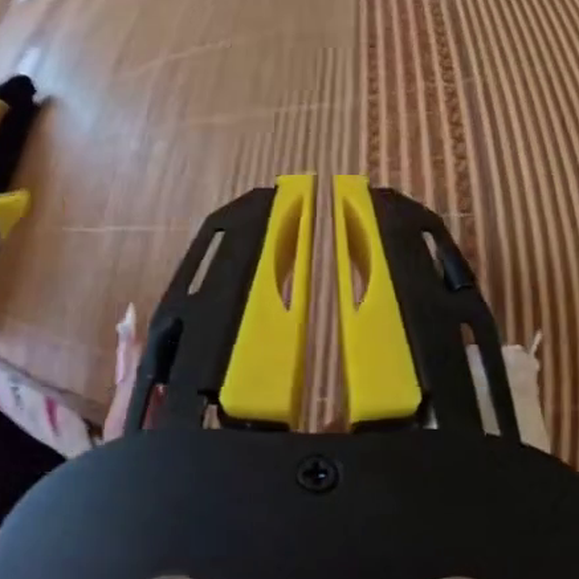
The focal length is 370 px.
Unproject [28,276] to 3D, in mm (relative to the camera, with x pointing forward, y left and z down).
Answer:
(320, 255, 2)

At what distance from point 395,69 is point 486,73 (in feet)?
0.19

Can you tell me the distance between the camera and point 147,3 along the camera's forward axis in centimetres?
34.0

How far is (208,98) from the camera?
10.24 inches

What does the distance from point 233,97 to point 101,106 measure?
6.92 inches

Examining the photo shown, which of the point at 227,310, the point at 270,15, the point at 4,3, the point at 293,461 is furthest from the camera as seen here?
the point at 4,3

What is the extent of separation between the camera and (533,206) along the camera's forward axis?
154mm

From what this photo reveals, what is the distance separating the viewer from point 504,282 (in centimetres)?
15.8

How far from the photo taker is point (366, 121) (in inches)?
7.98

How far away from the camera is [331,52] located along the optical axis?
0.22 metres

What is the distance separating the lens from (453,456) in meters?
0.05

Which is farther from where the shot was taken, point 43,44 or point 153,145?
point 43,44

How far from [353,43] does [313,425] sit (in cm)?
24.3

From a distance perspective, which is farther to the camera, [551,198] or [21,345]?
[21,345]

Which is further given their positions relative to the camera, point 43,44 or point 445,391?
point 43,44

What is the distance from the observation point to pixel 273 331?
3.02 inches

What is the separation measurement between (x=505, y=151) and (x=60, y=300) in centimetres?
34.5

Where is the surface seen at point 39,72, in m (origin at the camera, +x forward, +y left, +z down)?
(0.429, 0.397, -0.300)

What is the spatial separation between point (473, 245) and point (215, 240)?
0.13m

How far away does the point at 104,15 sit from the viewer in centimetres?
38.1

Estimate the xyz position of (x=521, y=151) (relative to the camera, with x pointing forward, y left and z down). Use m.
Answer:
(0.159, -0.121, -0.065)

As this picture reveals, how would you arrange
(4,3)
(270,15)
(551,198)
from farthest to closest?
(4,3)
(270,15)
(551,198)

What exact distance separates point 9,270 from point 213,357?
0.39 metres
